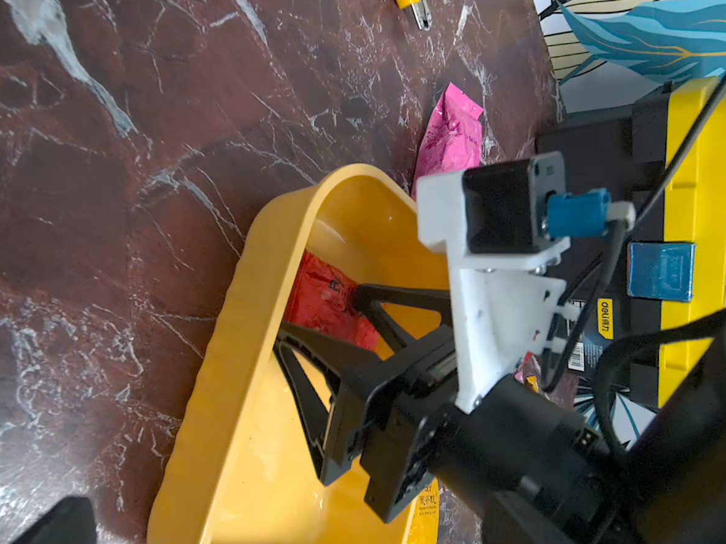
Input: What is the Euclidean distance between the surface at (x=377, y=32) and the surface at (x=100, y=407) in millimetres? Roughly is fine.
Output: 308
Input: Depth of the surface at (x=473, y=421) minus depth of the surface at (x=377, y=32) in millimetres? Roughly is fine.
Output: -144
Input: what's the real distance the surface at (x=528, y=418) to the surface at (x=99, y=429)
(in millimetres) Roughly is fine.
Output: 191
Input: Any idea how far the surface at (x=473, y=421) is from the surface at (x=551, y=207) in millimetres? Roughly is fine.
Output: 85
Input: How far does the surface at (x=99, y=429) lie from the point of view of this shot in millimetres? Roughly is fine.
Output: 178
